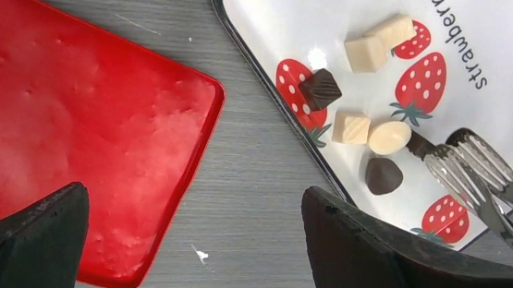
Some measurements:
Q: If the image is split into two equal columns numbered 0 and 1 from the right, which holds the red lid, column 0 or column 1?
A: Column 1.
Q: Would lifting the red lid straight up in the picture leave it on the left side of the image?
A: Yes.
